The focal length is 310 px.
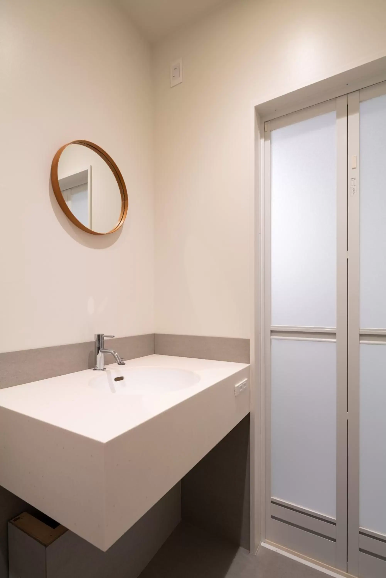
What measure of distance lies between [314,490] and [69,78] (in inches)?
80.7

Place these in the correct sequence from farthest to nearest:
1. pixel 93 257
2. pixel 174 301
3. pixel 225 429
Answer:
pixel 174 301, pixel 93 257, pixel 225 429

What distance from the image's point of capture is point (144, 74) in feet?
5.63

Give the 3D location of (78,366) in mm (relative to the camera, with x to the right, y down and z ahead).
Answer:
(-461, 312, 1248)

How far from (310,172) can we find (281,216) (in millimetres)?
226

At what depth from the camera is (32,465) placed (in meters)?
0.75

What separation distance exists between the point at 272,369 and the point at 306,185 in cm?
88

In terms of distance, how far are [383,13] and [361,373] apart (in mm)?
1410

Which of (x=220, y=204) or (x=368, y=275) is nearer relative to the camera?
(x=368, y=275)

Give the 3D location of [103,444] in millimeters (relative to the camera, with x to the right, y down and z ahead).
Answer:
(-174, 303, 603)

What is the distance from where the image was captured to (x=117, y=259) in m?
1.49

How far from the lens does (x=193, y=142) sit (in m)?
1.62

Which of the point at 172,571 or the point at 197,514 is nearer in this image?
the point at 172,571

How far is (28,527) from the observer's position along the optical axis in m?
0.96

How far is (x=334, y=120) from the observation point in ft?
4.48

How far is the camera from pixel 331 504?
1342 mm

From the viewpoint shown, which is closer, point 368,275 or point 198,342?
point 368,275

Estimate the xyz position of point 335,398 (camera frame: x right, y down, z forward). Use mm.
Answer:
(618, 477, 1346)

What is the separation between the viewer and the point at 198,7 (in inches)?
60.5

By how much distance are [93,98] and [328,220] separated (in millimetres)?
1175

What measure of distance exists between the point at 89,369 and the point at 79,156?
2.90 ft

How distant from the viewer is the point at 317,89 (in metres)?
1.34

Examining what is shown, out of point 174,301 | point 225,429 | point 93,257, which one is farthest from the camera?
point 174,301
